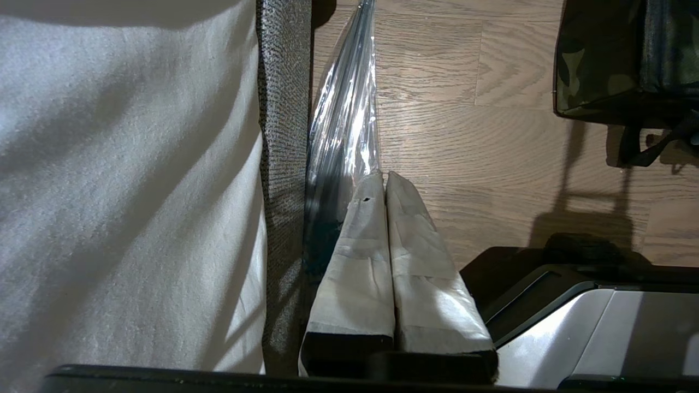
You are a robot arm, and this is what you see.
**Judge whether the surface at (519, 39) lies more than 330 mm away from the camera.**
Yep.

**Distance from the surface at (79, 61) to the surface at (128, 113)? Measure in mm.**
21 mm.

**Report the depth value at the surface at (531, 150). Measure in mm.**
581 mm.

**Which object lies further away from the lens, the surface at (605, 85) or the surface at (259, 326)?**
The surface at (605, 85).

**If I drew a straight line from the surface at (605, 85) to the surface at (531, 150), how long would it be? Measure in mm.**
146 mm.

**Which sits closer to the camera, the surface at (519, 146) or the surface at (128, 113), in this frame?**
The surface at (128, 113).

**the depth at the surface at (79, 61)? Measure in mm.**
90 mm.

